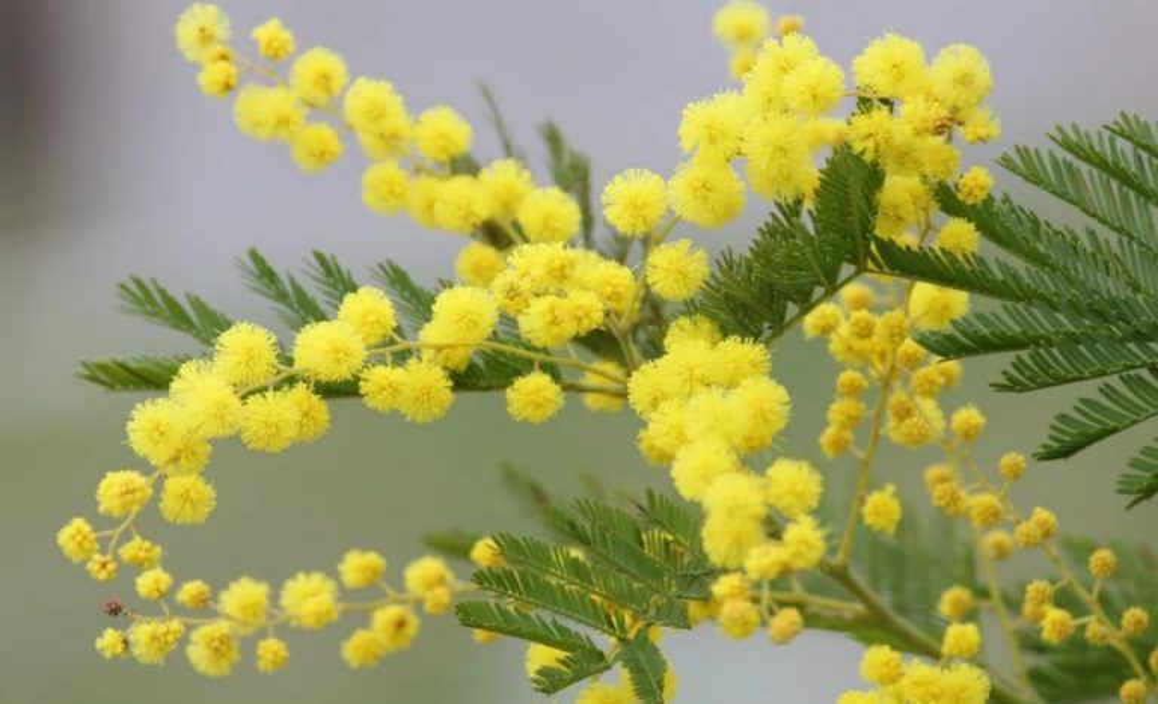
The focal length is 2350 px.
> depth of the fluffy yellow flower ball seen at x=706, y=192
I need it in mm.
302 millimetres
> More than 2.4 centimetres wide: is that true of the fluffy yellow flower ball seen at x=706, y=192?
no
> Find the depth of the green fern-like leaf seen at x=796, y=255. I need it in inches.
11.7 inches
